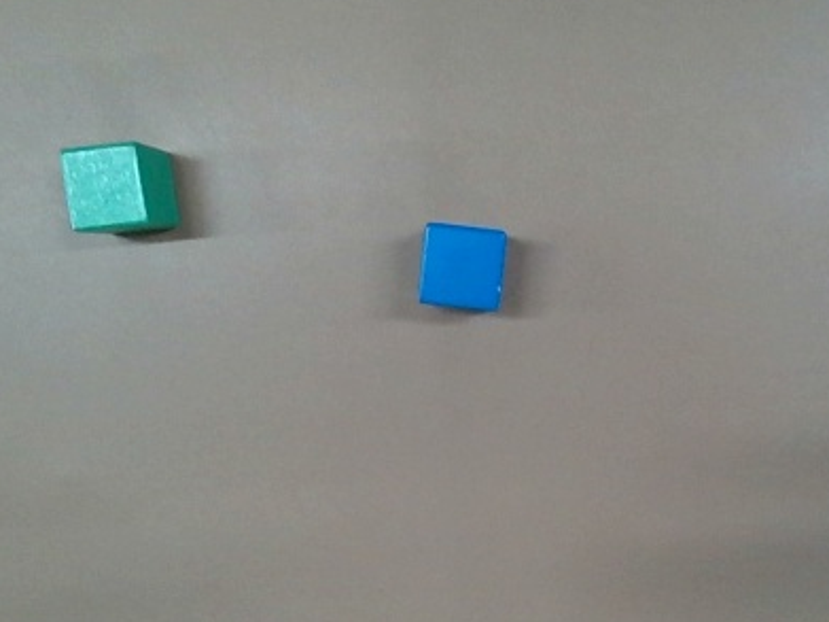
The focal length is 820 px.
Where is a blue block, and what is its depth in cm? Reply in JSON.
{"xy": [461, 255], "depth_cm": 49.7}
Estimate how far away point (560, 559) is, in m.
0.585
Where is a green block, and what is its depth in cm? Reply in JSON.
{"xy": [117, 185], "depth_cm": 50.0}
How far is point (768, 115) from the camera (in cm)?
53.0
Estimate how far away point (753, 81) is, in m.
0.527
